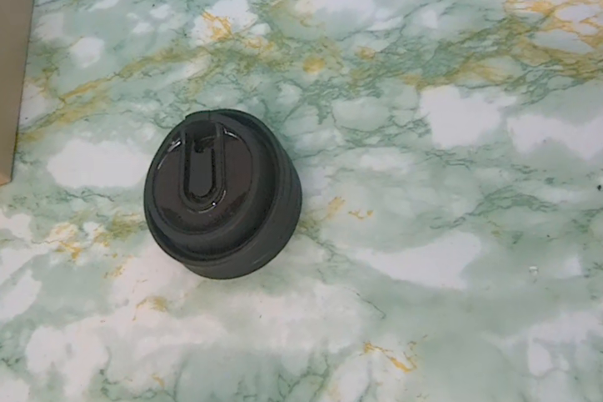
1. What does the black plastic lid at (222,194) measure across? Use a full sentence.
Width-wise, the black plastic lid at (222,194) comes in at 8.7 cm.
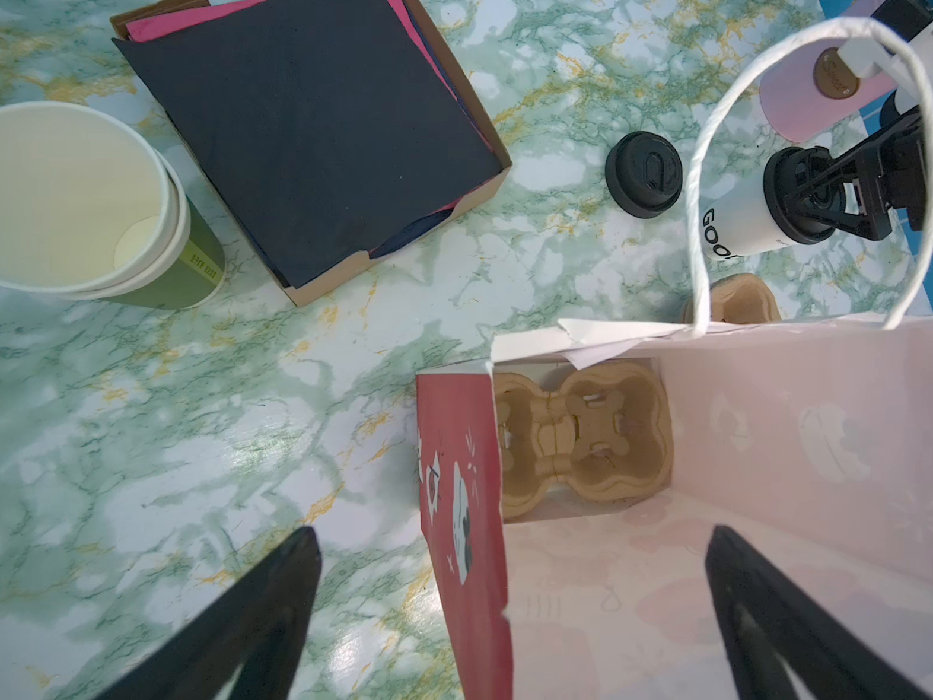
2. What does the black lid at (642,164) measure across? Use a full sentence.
Width-wise, the black lid at (642,164) comes in at 8.7 cm.
